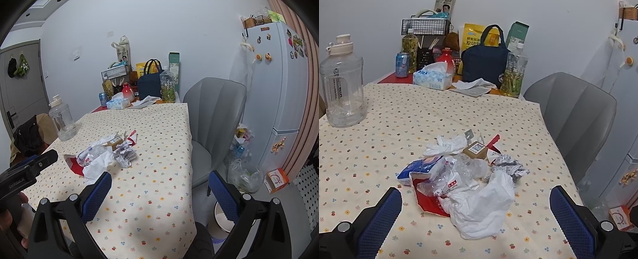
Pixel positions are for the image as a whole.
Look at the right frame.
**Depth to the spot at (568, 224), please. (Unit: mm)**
81 mm

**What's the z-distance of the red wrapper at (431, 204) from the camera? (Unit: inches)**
9.5 in

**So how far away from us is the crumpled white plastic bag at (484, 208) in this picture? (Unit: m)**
0.222 m

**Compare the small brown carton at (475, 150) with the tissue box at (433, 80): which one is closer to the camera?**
the small brown carton

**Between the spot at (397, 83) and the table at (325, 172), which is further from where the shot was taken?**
the spot at (397, 83)

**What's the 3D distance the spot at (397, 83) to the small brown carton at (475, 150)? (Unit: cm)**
49.8 cm

